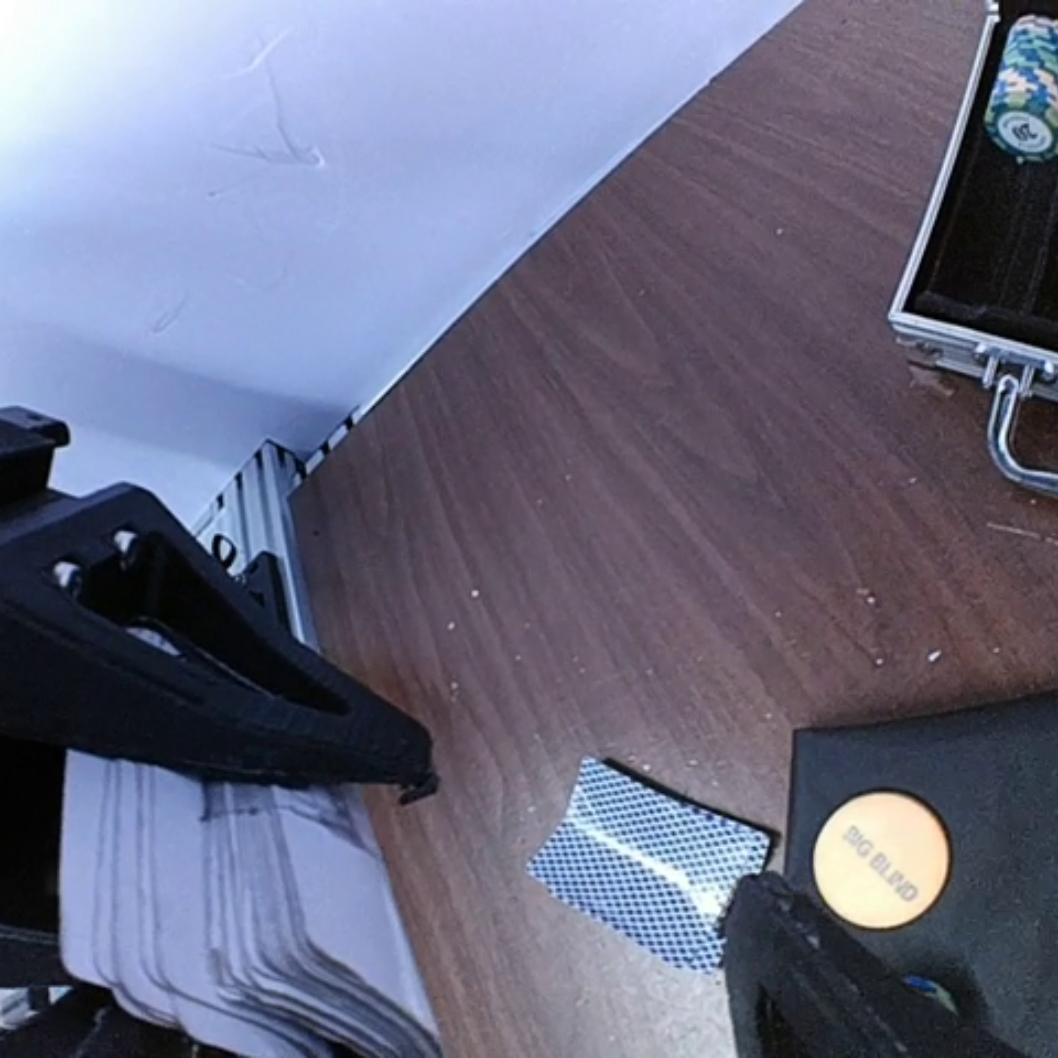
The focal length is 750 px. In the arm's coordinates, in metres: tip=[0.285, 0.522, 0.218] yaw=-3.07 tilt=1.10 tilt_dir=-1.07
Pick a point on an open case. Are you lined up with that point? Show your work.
Open case: at (1034, 331)
Spot straight below the gripper: (483, 926)
Gap right in the image ≈ 0.130 m
Gap up in the image ≈ 0.164 m
Image right, in the arm's axes = (cos(yaw), sin(yaw)) = (cos(-3.07), sin(-3.07)) = (-0.997, -0.072)
Image up, in the arm's axes = (-sin(yaw), cos(yaw)) = (0.072, -0.997)
Move = gap right × image right + gap up × image up = 0.130 × (-0.997, -0.072) + 0.164 × (0.072, -0.997) = (-0.118, -0.173) m
Target = tip + move = (0.285, 0.522) + (-0.118, -0.173) = (0.167, 0.349) m
Length of the move = √((-0.118)² + (-0.173)²) = 0.209 m
Lined up (within 0.02 m)? 0.209 ≥ 0.02, so no
